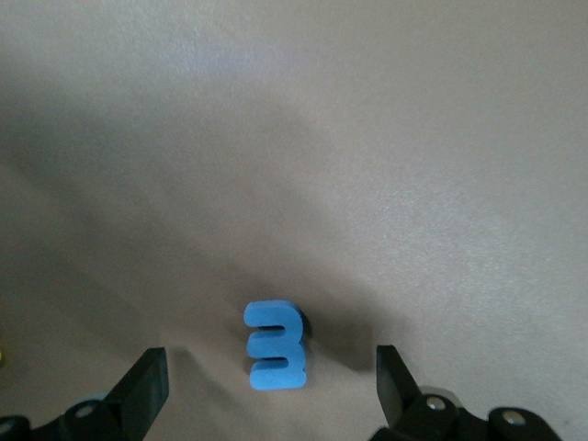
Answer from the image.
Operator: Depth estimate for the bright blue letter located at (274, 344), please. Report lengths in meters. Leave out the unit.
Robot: 0.146
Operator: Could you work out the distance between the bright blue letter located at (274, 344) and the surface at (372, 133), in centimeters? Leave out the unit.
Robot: 9.6
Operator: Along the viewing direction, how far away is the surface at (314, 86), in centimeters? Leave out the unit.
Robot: 14.4
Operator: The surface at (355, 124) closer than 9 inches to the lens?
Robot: Yes
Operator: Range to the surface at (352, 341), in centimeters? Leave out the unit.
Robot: 15.4
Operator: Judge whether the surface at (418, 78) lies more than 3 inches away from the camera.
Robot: Yes
